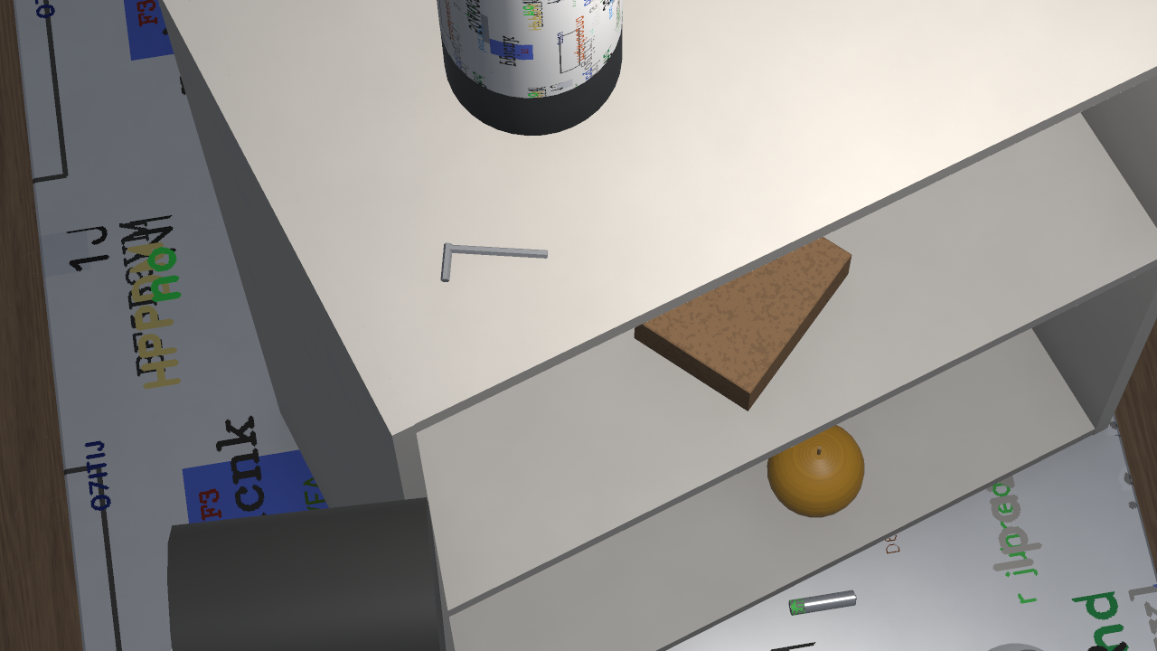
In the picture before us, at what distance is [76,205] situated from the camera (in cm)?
204.6

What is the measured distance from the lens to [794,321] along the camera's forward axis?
1.642 metres

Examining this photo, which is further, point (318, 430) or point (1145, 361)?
point (1145, 361)

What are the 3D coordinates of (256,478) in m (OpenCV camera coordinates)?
(-0.221, 0.105, 1.964)

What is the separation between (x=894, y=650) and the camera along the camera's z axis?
1.912 meters

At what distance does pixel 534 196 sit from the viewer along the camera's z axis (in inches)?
54.44

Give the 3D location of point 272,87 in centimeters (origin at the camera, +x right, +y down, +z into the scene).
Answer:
(-15.0, -11.7, 140.7)

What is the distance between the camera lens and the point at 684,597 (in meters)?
1.915

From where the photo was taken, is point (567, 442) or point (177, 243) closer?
point (567, 442)

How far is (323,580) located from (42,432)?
1698 millimetres

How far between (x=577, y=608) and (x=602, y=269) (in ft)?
1.926

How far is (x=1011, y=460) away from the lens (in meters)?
1.951

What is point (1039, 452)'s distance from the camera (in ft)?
6.407

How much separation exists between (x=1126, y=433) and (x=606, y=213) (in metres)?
1.563

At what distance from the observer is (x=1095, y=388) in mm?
1922

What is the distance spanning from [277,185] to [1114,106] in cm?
54.4

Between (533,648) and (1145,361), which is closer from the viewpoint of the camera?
(533,648)
